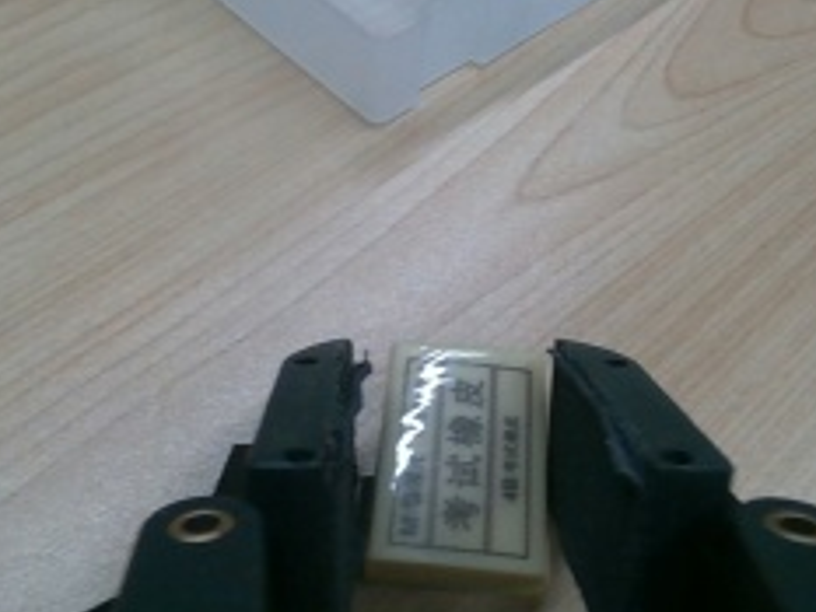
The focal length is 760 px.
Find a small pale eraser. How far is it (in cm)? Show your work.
Pixel: (457, 536)
Opposite edges: (457, 586), (468, 352)
Apparent size = √((468 - 457)² + (586 - 352)²) = 234 px
True size ≈ 2.9 cm
Distance = focal length · true size / apparent size = 760 · 2.9 / 234 = 9.4 cm
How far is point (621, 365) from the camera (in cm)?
8.8
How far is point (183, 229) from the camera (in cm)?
13.4
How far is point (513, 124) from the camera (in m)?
0.149
